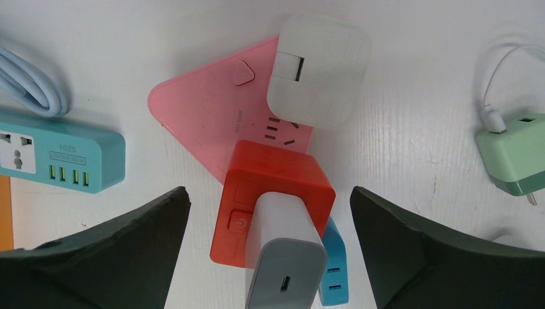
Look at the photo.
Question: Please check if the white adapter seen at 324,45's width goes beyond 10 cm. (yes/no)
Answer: No.

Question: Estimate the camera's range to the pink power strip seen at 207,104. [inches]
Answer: Maybe 7.5 in.

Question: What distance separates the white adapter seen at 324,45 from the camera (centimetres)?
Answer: Approximately 16.5 cm.

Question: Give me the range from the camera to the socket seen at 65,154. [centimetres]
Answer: Looks like 23.0 cm.

